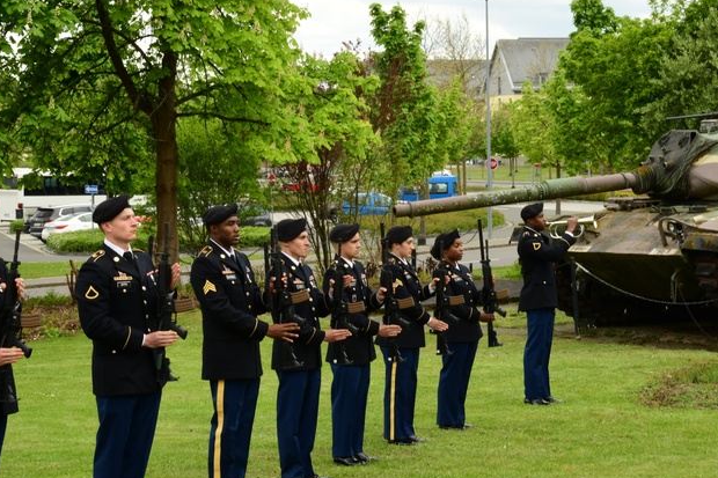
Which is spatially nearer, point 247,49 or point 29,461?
point 29,461

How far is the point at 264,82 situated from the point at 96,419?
10812mm

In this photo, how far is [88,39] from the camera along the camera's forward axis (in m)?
25.0

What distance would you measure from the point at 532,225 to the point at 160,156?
11618 mm

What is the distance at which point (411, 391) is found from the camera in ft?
39.9

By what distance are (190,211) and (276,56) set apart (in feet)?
25.9

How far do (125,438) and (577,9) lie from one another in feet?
115

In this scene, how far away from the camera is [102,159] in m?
26.3

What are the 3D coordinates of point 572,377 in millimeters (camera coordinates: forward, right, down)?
(16373, 2533, 1648)

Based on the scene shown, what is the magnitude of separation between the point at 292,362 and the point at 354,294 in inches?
45.1

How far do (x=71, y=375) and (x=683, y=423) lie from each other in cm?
860

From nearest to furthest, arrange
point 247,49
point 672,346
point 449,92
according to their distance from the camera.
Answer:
1. point 672,346
2. point 247,49
3. point 449,92

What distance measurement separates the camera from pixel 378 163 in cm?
3231

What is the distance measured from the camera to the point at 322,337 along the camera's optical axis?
1027 cm

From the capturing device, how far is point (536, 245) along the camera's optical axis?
14.7 meters

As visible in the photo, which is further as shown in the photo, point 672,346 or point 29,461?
point 672,346

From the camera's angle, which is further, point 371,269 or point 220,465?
point 371,269

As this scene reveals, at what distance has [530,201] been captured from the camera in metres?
19.3

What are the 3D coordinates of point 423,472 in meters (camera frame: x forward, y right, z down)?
(10.55, 0.49, 1.78)

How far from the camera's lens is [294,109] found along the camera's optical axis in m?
25.4

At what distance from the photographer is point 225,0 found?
23.5 metres

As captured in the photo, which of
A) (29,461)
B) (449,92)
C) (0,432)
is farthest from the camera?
(449,92)

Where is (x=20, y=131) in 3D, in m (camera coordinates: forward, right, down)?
(23.43, -5.66, -1.80)
